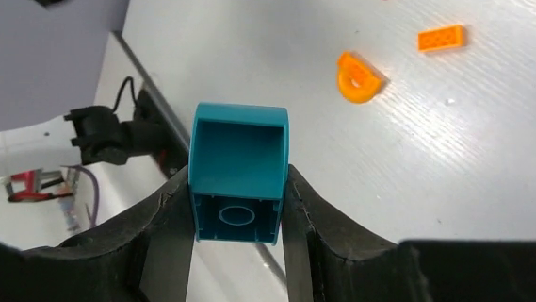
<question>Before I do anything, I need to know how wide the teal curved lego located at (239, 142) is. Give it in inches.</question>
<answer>1.3 inches</answer>
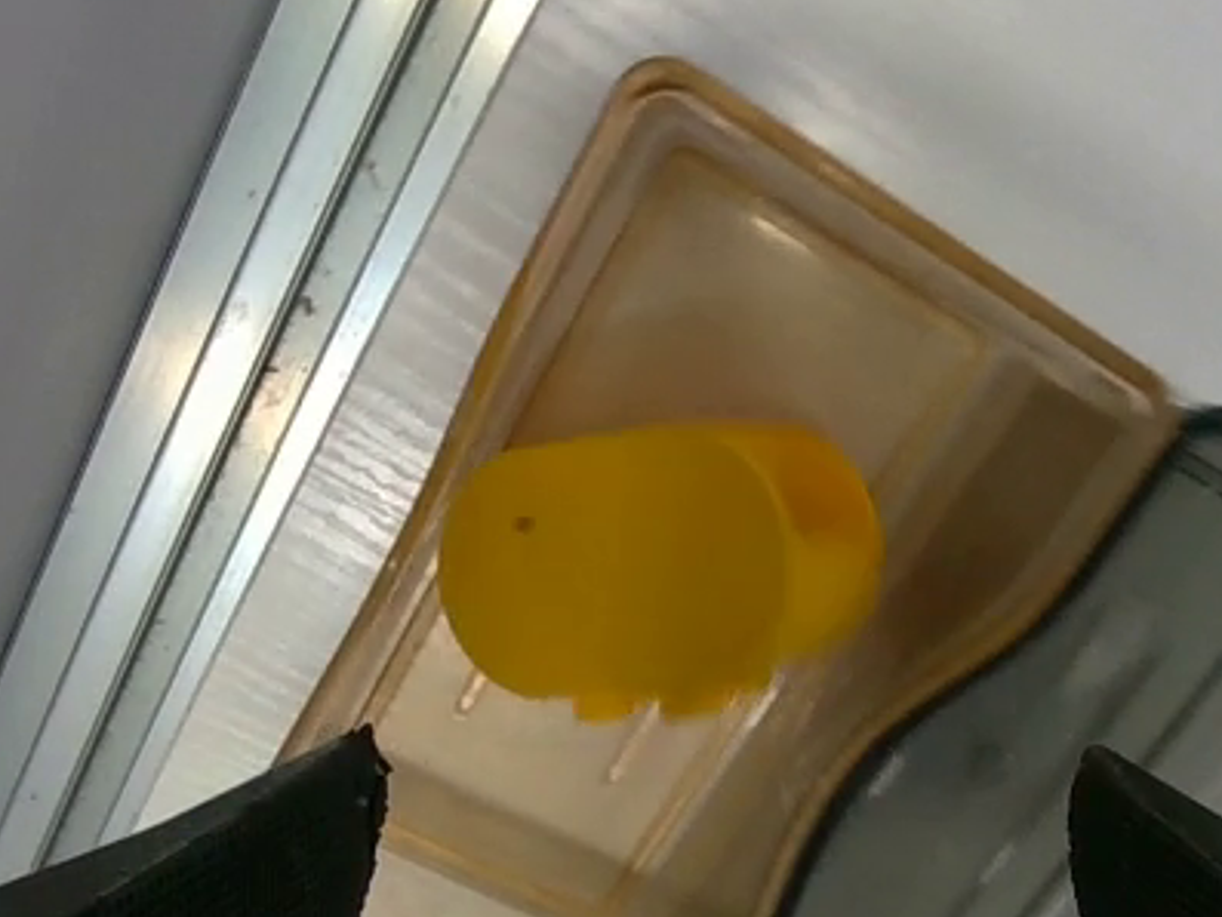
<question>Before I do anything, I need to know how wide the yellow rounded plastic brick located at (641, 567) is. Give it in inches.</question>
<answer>1.7 inches</answer>
